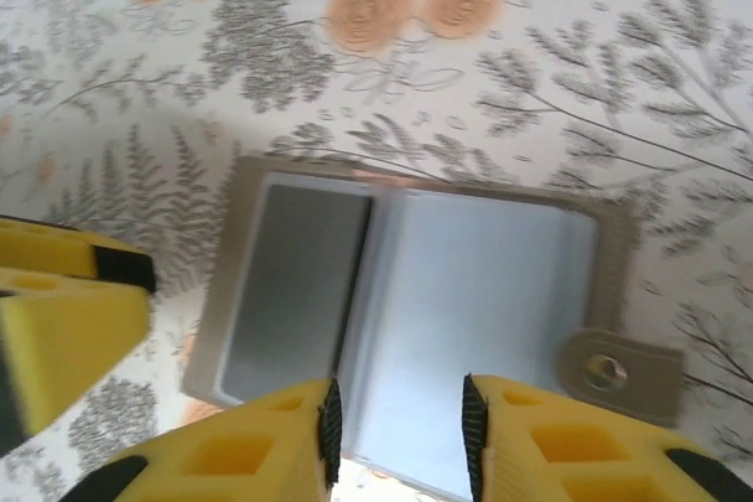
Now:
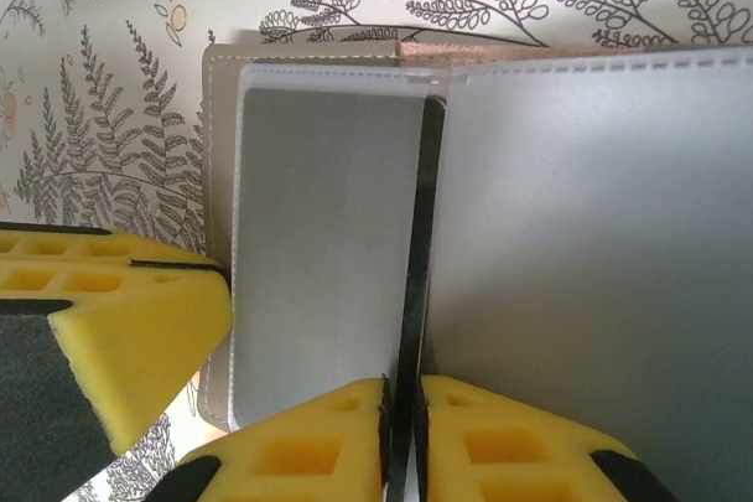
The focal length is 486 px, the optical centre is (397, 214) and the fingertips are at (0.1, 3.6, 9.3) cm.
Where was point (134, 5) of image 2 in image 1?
[181, 117]
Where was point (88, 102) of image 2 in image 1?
[127, 172]
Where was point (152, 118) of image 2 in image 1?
[182, 187]
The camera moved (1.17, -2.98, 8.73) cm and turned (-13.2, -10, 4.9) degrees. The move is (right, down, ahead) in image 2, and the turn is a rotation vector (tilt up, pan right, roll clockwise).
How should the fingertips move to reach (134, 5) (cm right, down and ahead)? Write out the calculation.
Same point in image 1: (181, 117)
Lens distortion: small
With the camera's turn undone = (181, 117) rotated by (13.2, 10, -4.9) degrees = (253, 19)
Disparity in x = 253 - 134 = 119 px
Pixels from centre = 253 - 397 = -144 px
Depth = (focal length * move right - pixels from centre * move ahead) / disparity = (486 * 1.17 - (-144) * 8.73) / 119 = (568.62 - (-1257.12)) / 119 = 1825.74 / 119 = 15.3 cm
Right of the camera ≈ -8.4 cm
Down from the camera ≈ -6.7 cm
From the fingertips = (right, down, depth) - fingertips = (-8.4, -6.7, 15.3) - (0.1, 3.6, 9.3) = (-8.5, -10.3, 6.0) cm
If I closed now, would that point be between the fingertips? no
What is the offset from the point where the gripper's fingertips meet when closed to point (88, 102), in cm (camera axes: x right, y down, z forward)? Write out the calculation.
Same point in image 1: (127, 172)
Lens distortion: small
With the camera's turn undone = (127, 172) rotated by (13.2, 10, -4.9) degrees = (214, 82)
Disparity in x = 214 - 88 = 126 px
Pixels from centre = 214 - 397 = -183 px
Depth = (focal length * move right - pixels from centre * move ahead) / disparity = (486 * 1.17 - (-183) * 8.73) / 126 = (568.62 - (-1597.59)) / 126 = 2166.21 / 126 = 17.2 cm
Right of the camera ≈ -11.1 cm
Down from the camera ≈ -4.0 cm
From the fingertips = (right, down, depth) - fingertips = (-11.1, -4.0, 17.2) - (0.1, 3.6, 9.3) = (-11.2, -7.6, 7.9) cm
If I closed now, would that point be between the fingertips? no
